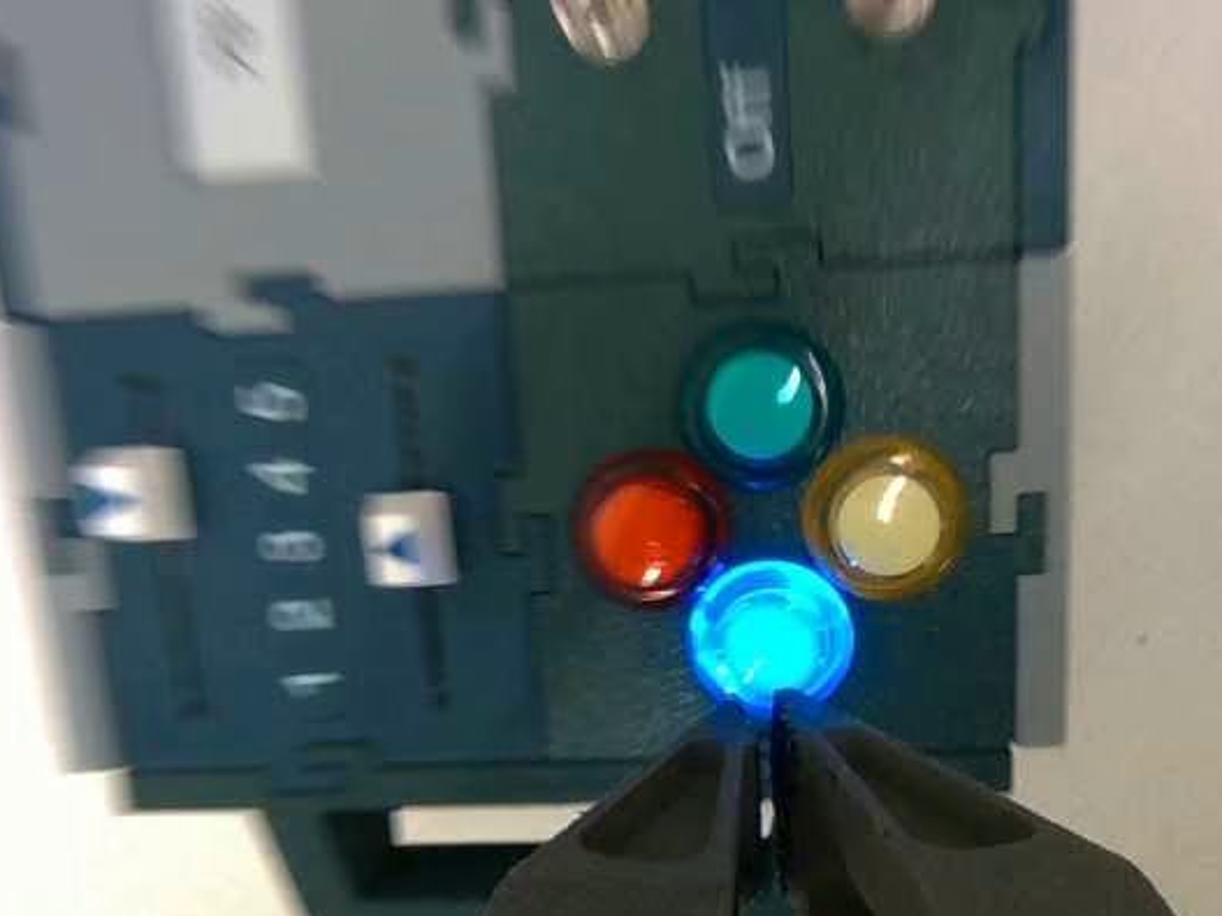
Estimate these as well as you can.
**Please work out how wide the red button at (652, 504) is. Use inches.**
Just about 1.1 in.

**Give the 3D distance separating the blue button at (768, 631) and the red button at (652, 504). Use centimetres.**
Approximately 3.4 cm.

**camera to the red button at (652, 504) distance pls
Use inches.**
7.6 in, roughly.

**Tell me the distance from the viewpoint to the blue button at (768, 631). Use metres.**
Looks like 0.197 m.

